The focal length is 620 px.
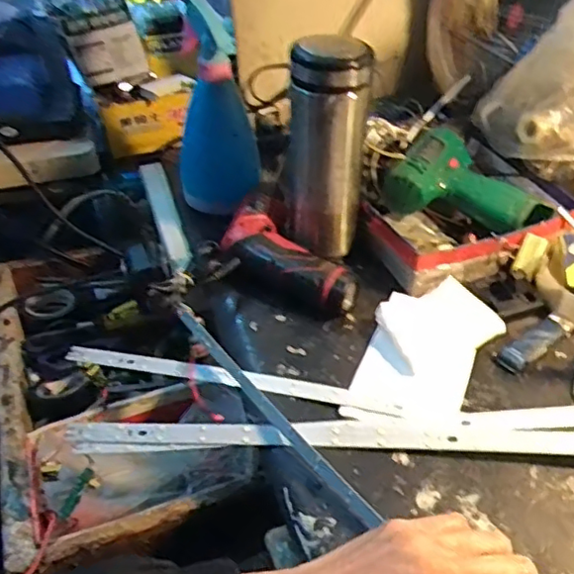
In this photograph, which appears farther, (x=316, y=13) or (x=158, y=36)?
(x=158, y=36)

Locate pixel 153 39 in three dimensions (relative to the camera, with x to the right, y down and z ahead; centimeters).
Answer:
(-16.4, -30.9, 80.6)

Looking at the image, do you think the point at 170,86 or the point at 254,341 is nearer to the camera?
the point at 254,341

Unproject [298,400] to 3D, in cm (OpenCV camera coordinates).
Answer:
(0.9, 8.9, 48.4)

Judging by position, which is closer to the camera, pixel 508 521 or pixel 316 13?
pixel 508 521

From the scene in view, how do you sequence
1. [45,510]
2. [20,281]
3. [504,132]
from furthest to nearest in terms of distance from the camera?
1. [20,281]
2. [504,132]
3. [45,510]

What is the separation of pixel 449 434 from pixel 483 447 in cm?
2.6

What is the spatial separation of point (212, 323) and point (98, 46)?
38.7 centimetres

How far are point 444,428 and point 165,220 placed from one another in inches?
15.35

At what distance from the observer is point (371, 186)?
2.009 feet

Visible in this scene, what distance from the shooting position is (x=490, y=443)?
431 mm

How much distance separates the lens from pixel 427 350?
50.3cm

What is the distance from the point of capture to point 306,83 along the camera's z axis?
518 mm

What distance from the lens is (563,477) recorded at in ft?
1.360

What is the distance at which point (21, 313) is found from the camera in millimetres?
701

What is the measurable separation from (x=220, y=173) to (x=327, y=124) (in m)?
0.176

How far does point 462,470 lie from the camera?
42.7cm

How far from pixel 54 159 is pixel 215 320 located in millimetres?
326

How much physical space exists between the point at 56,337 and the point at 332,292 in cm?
31.4

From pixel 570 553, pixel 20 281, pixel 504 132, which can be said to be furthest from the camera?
pixel 20 281

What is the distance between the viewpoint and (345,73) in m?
0.517

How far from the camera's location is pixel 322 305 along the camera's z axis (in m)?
0.548

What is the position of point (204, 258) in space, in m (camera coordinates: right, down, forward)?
(-0.077, -0.026, 0.595)
